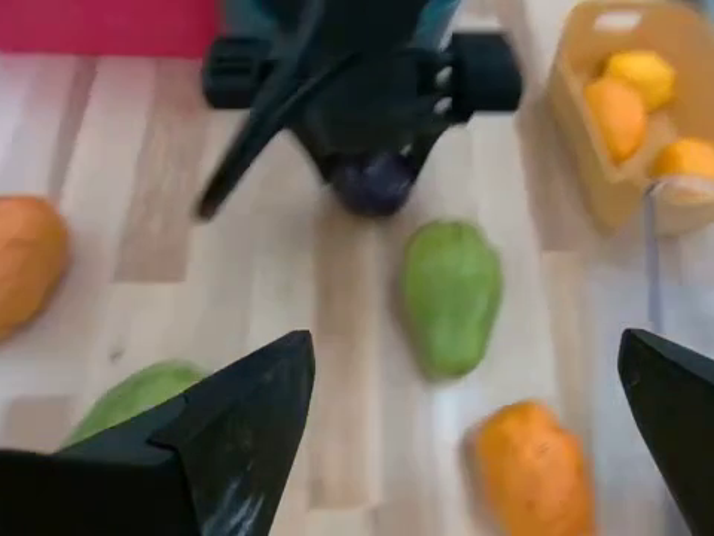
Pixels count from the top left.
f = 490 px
Were the wrist camera rolled upside down about its lens axis, would the orange fruit at pixel [613, 99] show up to the right or left of the green squash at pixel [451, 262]? Left
If the robot pushed the orange fruit at pixel [613, 99] sideways toward the dark purple fruit at pixel [372, 180], would it push to the left or right, as seen by the camera? Left
A scan reads the image's pixels row by row starting from the bottom. Which does it reach first, the dark purple fruit at pixel [372, 180] or the green squash? The green squash
Zoomed in at the bottom of this image and scrolling up, which of the green squash or the orange fruit at pixel [613, 99] comes into view first? The green squash
